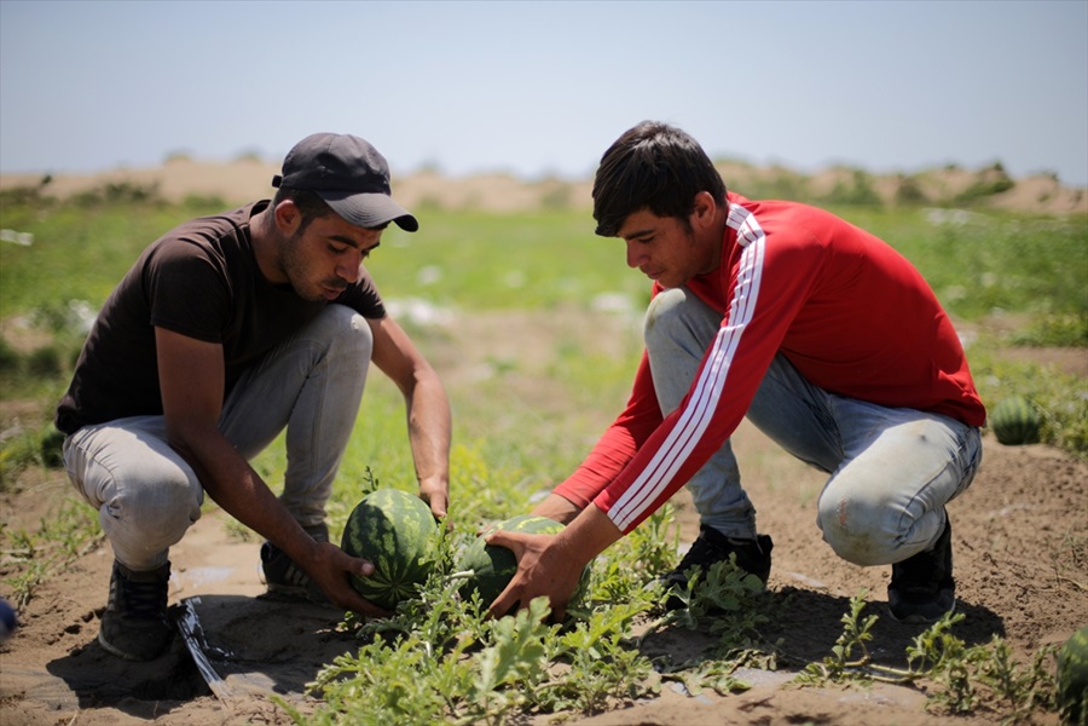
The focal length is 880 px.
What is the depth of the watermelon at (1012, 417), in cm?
477.0
